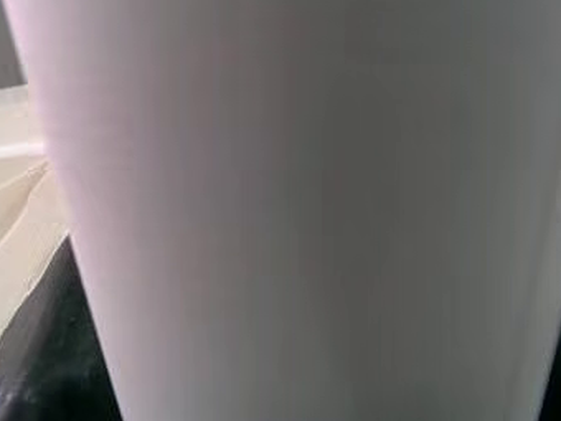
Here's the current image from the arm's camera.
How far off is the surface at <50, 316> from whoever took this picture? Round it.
7 cm.

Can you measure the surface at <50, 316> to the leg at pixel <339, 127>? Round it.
4 cm.

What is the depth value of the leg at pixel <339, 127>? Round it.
5 cm.

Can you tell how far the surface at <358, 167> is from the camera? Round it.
5 cm.

